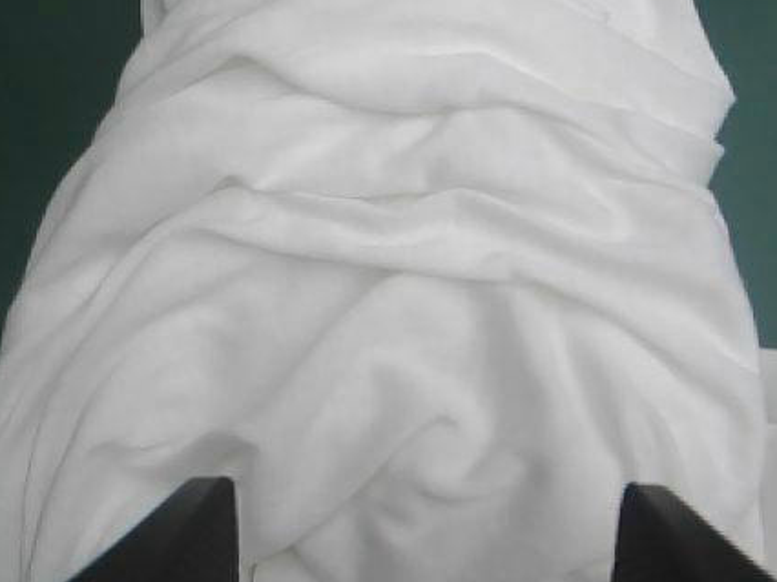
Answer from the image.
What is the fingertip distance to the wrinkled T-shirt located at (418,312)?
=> roughly 3.3 inches
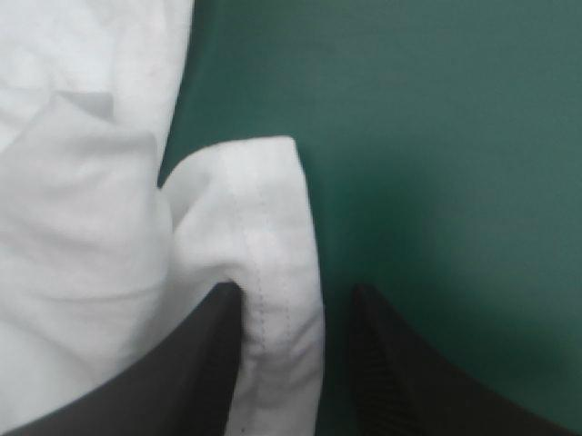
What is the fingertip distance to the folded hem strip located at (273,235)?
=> roughly 1.0 inches
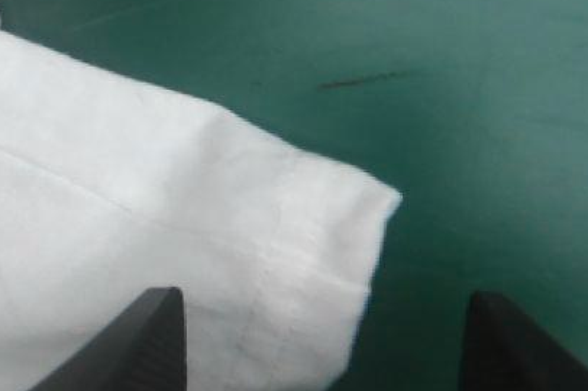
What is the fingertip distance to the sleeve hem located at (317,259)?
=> roughly 0.7 inches
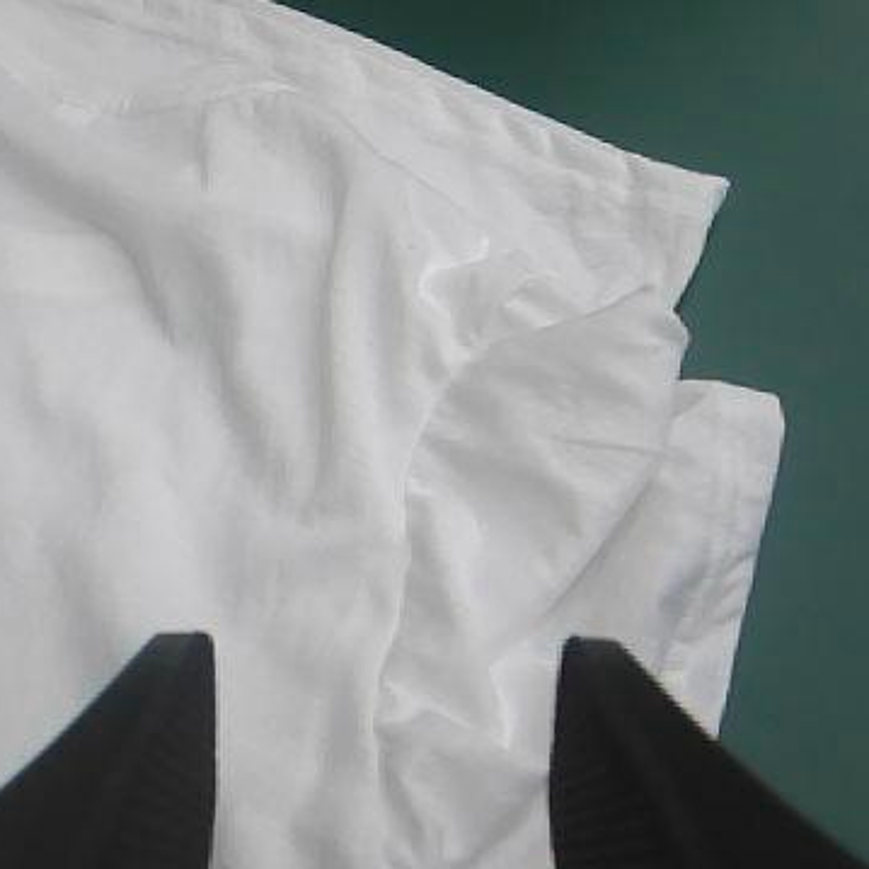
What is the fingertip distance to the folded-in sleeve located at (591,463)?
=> roughly 8.8 inches
